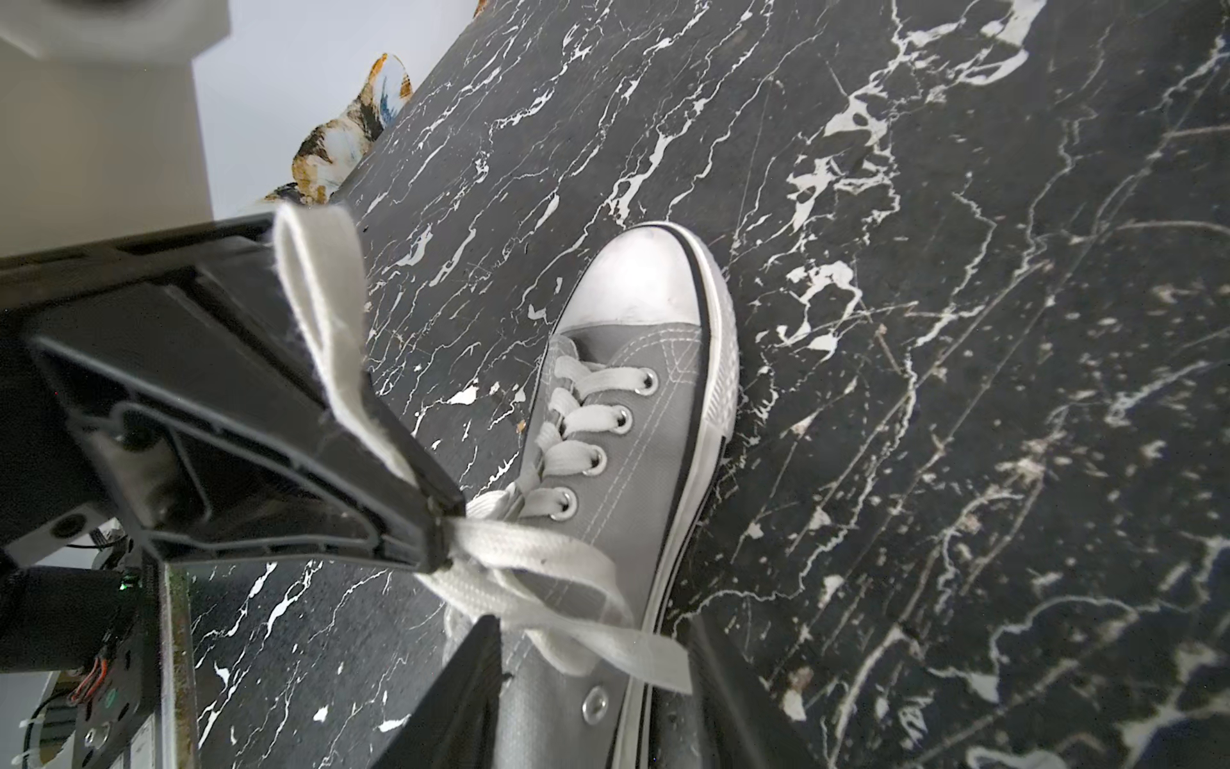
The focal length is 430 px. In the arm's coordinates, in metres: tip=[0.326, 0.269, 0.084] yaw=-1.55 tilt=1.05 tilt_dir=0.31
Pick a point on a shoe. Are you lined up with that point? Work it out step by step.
Shoe: at (565, 548)
Going straight down, the gripper lands at: (649, 641)
Offset right in the image: about -0.011 m
Offset up in the image: about 0.017 m
Image right, in the arm's axes = (cos(yaw), sin(yaw)) = (cos(-1.55), sin(-1.55)) = (0.021, -1.000)
Image up, in the arm's axes = (-sin(yaw), cos(yaw)) = (1.000, 0.021)
Move = offset right * image right + offset up * image up = -0.011 * (0.021, -1.000) + 0.017 * (1.000, 0.021) = (0.017, 0.011) m
Goal = tip + move = (0.326, 0.269) + (0.017, 0.011) = (0.343, 0.280) m
Length of the move = sqrt(0.017^2 + 0.011^2) = 0.02025 m
Lined up (within 0.02 m)? 0.02025 >= 0.02, so no
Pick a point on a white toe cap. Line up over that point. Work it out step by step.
White toe cap: at (638, 286)
Going straight down, the gripper lands at: (649, 641)
Offset right in the image: about -0.006 m
Offset up in the image: about 0.129 m
Image right, in the arm's axes = (cos(yaw), sin(yaw)) = (cos(-1.55), sin(-1.55)) = (0.021, -1.000)
Image up, in the arm's axes = (-sin(yaw), cos(yaw)) = (1.000, 0.021)
Move = offset right * image right + offset up * image up = -0.006 * (0.021, -1.000) + 0.129 * (1.000, 0.021) = (0.129, 0.009) m
Goal = tip + move = (0.326, 0.269) + (0.129, 0.009) = (0.455, 0.278) m
Length of the move = sqrt(0.129^2 + 0.009^2) = 0.129 m
Already lined up (within 0.02 m)? 0.129 >= 0.02, so no
